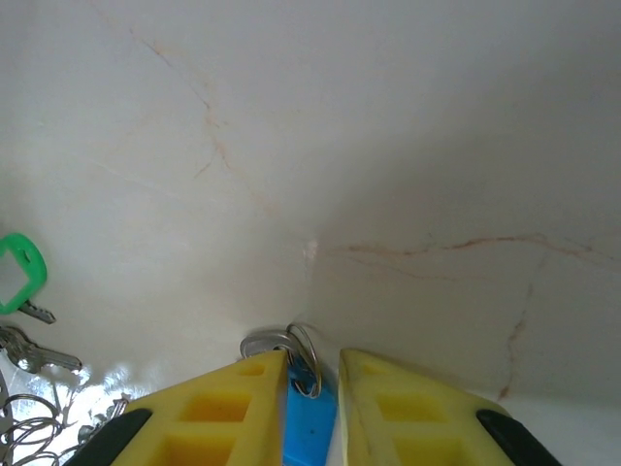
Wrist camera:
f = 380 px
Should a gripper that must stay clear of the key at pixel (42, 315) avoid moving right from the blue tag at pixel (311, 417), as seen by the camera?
no
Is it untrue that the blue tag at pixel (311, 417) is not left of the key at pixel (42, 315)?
no
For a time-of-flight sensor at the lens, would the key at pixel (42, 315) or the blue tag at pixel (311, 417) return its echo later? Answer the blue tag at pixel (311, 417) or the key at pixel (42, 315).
the key
